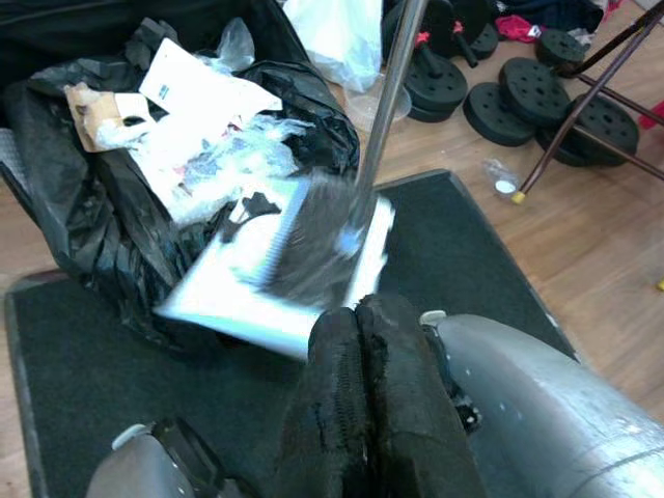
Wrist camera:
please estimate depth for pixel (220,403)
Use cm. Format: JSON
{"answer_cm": 64.9}
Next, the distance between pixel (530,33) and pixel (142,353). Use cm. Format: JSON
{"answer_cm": 148.6}
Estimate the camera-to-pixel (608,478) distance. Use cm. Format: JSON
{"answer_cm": 24.5}
